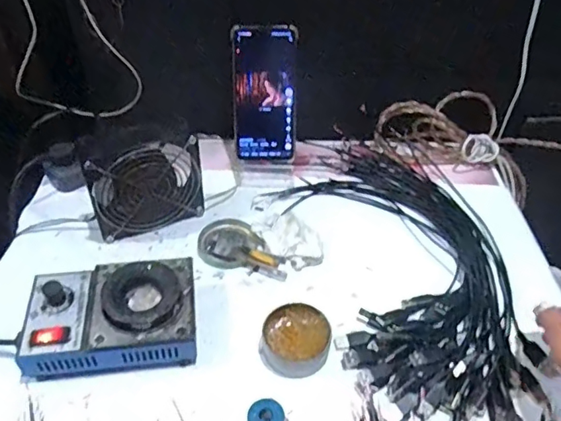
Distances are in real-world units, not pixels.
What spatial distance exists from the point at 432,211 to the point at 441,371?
0.22 meters

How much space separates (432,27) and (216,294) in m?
0.43

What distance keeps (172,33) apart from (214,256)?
0.909 feet

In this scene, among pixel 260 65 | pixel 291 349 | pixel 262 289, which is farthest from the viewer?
pixel 260 65

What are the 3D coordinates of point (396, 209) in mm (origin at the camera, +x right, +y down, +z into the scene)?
(141, -1, 621)

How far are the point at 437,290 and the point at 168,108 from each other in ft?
1.30

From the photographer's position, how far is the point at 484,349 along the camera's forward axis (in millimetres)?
478

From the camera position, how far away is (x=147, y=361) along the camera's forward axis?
0.45 m

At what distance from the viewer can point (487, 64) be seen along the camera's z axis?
2.185 feet

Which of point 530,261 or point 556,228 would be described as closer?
point 530,261

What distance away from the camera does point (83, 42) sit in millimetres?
595

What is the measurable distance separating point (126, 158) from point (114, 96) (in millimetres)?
154

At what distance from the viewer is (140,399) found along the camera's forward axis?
0.44 m

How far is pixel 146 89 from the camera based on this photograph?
642 mm

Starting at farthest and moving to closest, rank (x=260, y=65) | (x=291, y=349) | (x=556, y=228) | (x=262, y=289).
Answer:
(x=556, y=228), (x=260, y=65), (x=262, y=289), (x=291, y=349)

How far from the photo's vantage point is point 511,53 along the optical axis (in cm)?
65.9

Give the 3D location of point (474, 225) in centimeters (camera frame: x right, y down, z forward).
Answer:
(22.7, 1.7, 60.0)

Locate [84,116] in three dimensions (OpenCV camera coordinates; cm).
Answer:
(-24.2, -11.5, 63.2)

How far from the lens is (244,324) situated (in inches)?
20.07

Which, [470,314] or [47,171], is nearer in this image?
[470,314]

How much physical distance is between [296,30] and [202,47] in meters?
0.12

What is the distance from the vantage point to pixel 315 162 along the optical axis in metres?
0.67

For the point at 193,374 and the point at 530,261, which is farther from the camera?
the point at 530,261
